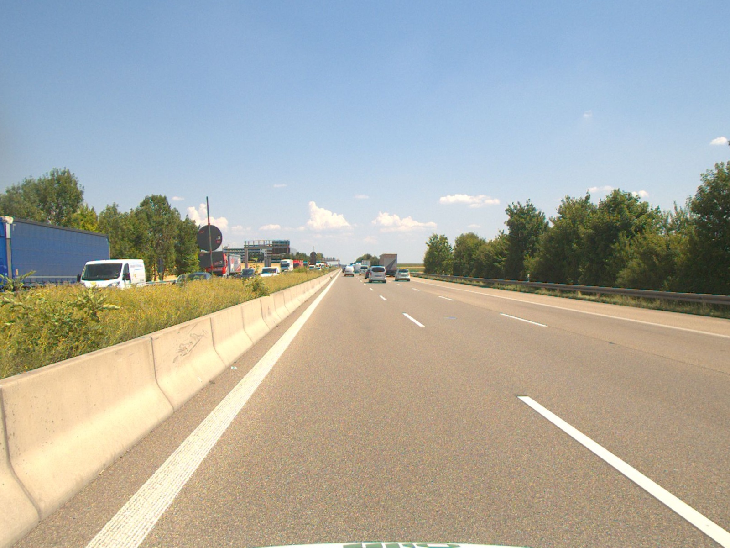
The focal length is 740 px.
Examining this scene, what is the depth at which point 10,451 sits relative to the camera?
4445 millimetres

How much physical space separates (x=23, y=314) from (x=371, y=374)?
505 centimetres

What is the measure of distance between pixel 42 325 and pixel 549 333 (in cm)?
1392

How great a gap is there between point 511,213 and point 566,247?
18.2 metres

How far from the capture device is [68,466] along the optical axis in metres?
5.05

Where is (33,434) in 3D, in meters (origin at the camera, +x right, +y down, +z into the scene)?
(-2.12, 0.98, 4.71)

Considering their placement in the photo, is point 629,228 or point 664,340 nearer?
point 664,340

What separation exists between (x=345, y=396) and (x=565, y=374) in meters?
3.93

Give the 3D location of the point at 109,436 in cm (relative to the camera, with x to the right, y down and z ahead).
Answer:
(-207, 126, 597)

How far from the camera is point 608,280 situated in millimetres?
46900

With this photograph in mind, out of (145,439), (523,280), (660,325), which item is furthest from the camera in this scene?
(523,280)

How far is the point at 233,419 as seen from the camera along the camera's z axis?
7594 millimetres

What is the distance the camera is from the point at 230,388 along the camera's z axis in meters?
9.51

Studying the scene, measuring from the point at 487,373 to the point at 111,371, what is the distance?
21.1 ft

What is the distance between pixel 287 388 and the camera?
9605 millimetres

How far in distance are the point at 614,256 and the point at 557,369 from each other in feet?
121

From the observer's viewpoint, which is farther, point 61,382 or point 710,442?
point 710,442

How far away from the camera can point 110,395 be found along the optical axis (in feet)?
20.8

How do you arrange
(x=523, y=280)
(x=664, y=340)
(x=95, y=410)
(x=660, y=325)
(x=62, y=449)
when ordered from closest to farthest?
(x=62, y=449) → (x=95, y=410) → (x=664, y=340) → (x=660, y=325) → (x=523, y=280)

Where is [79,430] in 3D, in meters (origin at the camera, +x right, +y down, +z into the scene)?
(-2.14, 1.12, 5.53)

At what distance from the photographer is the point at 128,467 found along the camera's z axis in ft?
18.8

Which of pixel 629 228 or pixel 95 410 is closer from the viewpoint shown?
pixel 95 410

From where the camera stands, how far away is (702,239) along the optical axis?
34459mm
